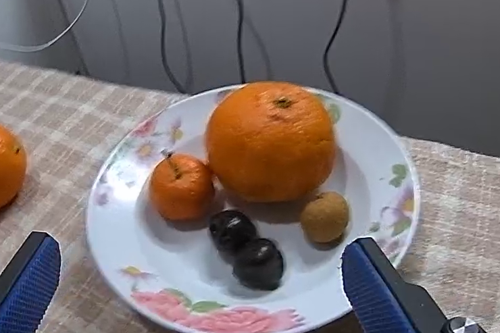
Q: In the camera image, the small tan round fruit at x=323, y=219 is present on which side of the small stemmed tangerine at x=182, y=185: left or right?
A: Right.
Q: For the shortest reach from an image edge to the white floral-rimmed china plate at x=377, y=161, should the arm enter from the left or right edge?
A: Right.
Q: If this photo were turned upside down, would the small stemmed tangerine at x=182, y=185 show up to the right or left of the small tan round fruit at x=323, y=219?
A: Right.
